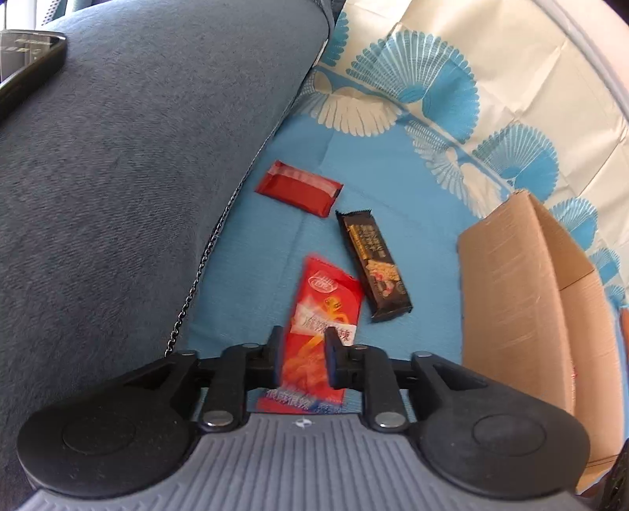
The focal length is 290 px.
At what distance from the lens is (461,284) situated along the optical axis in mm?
345

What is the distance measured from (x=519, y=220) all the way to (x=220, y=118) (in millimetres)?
328

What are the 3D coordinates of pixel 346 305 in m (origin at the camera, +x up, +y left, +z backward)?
(-0.036, -0.034, -0.247)

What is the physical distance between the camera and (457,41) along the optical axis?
354mm

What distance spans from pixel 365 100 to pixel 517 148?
35.1 centimetres

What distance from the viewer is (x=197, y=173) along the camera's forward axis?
12.4 centimetres

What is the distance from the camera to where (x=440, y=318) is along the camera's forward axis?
0.991 ft

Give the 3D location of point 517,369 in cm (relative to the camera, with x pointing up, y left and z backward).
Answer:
(-9.9, -19.8, -20.7)

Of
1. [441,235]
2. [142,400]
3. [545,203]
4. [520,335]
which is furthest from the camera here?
[545,203]

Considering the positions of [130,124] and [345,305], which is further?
[345,305]

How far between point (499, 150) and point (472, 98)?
13.1cm

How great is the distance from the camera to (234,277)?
0.241 meters

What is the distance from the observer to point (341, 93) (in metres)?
0.452

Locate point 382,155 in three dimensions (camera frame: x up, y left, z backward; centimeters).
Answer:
(16.3, -11.6, -40.9)

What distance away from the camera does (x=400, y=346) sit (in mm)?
264

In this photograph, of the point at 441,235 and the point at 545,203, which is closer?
the point at 441,235

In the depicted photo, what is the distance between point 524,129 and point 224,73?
608mm

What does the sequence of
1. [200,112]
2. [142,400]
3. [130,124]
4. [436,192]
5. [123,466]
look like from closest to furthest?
[123,466], [142,400], [130,124], [200,112], [436,192]

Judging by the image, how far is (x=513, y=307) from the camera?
24.3 centimetres

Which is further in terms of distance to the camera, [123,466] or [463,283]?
[463,283]

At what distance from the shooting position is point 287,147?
0.349m

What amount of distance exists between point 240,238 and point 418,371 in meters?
0.211

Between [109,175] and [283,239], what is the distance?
0.203m
